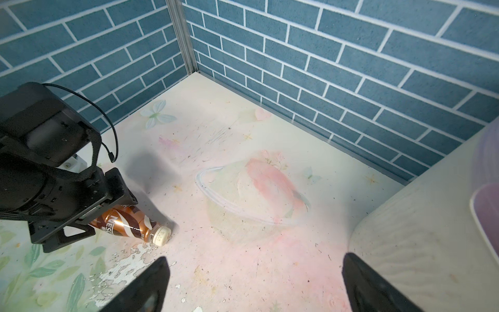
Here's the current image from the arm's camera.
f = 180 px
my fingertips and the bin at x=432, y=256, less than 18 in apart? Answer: Yes
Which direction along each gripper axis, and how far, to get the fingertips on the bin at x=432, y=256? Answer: 7.3 in right, 2.9 in down and 2.3 in forward
